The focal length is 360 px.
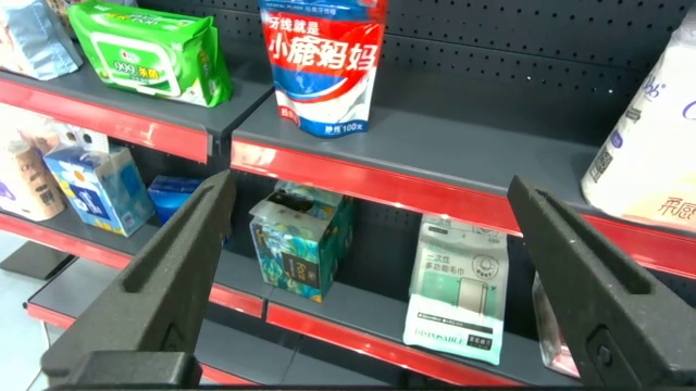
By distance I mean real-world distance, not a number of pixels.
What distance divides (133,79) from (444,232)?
579mm

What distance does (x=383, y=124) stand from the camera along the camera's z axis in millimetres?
470

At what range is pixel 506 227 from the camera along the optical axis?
15.14 inches

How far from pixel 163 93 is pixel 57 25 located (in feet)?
0.658

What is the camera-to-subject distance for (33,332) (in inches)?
41.94

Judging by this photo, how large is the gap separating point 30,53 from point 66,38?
0.160ft

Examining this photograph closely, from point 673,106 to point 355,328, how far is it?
0.535 meters

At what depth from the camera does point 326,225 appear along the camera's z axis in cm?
60.0

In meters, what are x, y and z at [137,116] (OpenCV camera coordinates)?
(-0.263, -0.107, 0.462)

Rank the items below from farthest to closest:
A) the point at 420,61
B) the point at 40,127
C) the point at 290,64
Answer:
1. the point at 40,127
2. the point at 420,61
3. the point at 290,64

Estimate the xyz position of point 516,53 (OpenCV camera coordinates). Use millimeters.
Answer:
(261, -222, 540)

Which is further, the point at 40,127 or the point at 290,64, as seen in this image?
the point at 40,127

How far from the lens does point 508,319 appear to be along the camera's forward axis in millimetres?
693

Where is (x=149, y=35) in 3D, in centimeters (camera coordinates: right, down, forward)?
(-22.5, -19.2, 41.9)

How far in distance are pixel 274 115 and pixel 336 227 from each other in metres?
0.251

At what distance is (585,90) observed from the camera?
53.7cm

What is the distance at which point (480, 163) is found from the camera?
41.5cm

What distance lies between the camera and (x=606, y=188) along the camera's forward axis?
0.357 metres

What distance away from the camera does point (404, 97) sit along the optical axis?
0.530m

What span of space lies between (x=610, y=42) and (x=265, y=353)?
2.981 ft

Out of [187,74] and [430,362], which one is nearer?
[187,74]

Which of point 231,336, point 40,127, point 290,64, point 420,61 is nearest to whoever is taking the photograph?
point 290,64

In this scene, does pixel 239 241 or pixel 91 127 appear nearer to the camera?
pixel 91 127
